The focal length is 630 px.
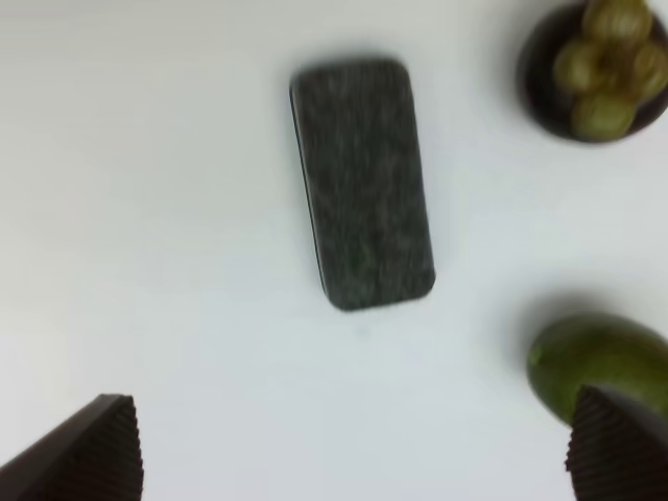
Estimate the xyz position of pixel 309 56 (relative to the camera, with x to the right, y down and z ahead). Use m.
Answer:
(-0.013, -0.085, 0.274)

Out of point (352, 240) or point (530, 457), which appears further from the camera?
point (530, 457)

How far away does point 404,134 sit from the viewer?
0.274m

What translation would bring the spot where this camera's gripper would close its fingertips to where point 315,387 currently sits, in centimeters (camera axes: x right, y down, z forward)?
(-1.5, 3.5, 18.5)

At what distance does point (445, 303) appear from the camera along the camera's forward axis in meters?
0.312

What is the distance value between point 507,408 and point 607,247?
0.096 metres

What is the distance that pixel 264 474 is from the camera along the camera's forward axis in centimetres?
31.4

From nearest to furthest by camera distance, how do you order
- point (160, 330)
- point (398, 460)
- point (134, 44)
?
1. point (134, 44)
2. point (160, 330)
3. point (398, 460)

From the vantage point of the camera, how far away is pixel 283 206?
28.6 cm

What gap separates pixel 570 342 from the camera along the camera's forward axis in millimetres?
292

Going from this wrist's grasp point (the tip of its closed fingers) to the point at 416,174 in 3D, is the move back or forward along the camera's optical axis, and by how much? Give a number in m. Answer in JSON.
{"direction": "forward", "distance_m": 0.156}

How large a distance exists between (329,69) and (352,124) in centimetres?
2.4

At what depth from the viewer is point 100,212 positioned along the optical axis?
0.893ft

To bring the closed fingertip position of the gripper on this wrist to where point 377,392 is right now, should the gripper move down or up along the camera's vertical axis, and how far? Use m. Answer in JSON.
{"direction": "down", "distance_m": 0.039}

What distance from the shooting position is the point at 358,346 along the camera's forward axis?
30.8 centimetres

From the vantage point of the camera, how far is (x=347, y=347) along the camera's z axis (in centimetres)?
30.7

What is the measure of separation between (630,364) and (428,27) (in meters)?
0.170

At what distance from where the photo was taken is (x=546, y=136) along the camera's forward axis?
0.303m

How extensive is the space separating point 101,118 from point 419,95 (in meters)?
0.137

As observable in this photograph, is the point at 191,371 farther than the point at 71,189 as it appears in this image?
Yes

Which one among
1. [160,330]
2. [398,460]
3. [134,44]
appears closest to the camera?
[134,44]

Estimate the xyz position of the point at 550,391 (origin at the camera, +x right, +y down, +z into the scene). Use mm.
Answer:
(96, 63, 291)

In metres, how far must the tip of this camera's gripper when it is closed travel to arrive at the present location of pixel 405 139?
0.172

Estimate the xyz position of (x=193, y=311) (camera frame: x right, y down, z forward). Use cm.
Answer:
(-6.7, 2.6, 28.9)

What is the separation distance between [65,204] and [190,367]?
9.1 cm

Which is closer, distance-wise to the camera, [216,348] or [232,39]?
[232,39]

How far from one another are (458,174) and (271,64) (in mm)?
99
